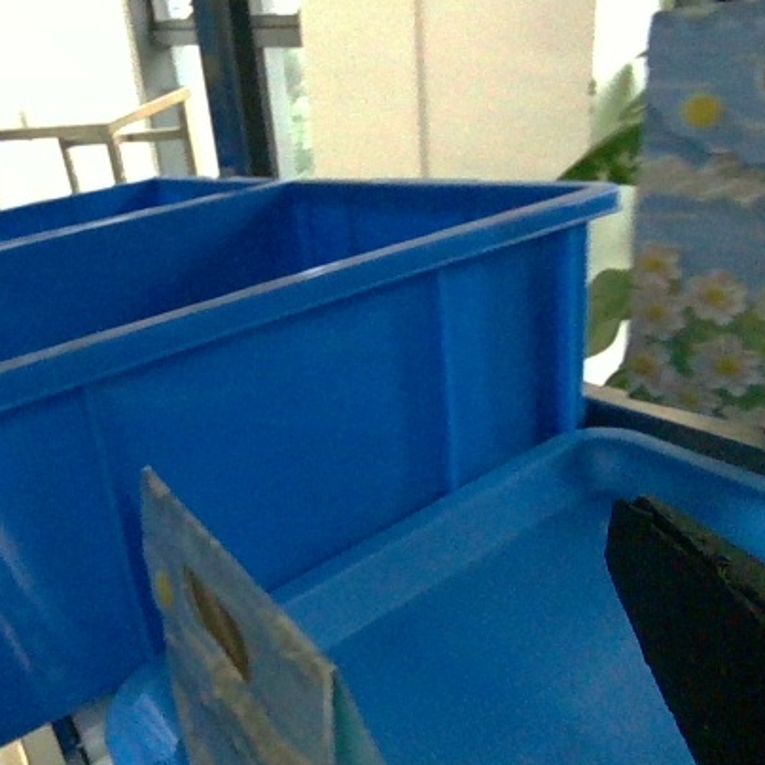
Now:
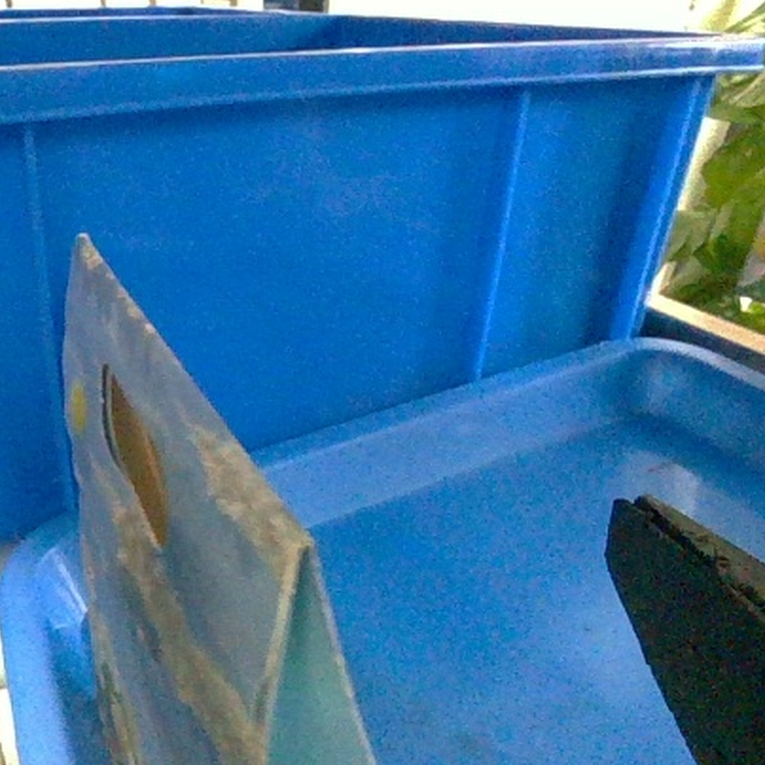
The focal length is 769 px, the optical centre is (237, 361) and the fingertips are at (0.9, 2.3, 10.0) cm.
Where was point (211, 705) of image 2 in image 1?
out of view
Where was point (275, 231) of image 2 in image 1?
[278, 412]
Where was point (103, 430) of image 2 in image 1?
[188, 607]
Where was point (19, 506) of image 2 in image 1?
[110, 663]
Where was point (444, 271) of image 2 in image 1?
[410, 414]
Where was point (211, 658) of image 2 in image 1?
[292, 745]
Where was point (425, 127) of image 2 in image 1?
[373, 310]
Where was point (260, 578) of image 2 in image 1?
[311, 692]
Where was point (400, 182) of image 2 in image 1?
[364, 355]
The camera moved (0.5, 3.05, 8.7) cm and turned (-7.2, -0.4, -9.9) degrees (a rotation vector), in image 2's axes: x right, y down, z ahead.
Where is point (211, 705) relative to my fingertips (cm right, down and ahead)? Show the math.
Same point in image 1: out of view, so can't triangulate
Estimated depth ≈ 13.1 cm
Right of the camera = (x - centre x) × depth / focal length = (211 - 237) × 13.1 / 769 = -0.4 cm
Down from the camera = (y - centre y) × depth / focal length = (705 - 361) × 13.1 / 769 = 5.9 cm
From the fingertips = (right, down, depth) - fingertips = (-0.4, 5.9, 13.1) - (0.9, 2.3, 10.0) = (-1.3, 3.6, 3.1) cm
Between the fingers? no
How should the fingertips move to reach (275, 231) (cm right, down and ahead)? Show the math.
Same point in image 1: (278, 412)
Lens distortion: small
Without the rotation = (278, 412) rotated by (7.2, 0.4, 9.9) degrees = (282, 322)
Parallax in y = 322 - 231 = 91 px
Pixels from centre = 322 - 361 = -39 px
Depth = (focal length × move down - pixels from centre × move ahead) / parallax = (769 × 3.05 - (-39) × 8.7) / 91 = (2345.45 - (-339.3)) / 91 = 2684.75 / 91 = 29.5 cm
Right of the camera = (x - centre x) × depth / focal length = (275 - 237) × 29.5 / 769 = 1.5 cm
Down from the camera = (y - centre y) × depth / focal length = (231 - 361) × 29.5 / 769 = -5.0 cm
From the fingertips = (right, down, depth) - fingertips = (1.5, -5.0, 29.5) - (0.9, 2.3, 10.0) = (0.6, -7.3, 19.5) cm
Between the fingers? no
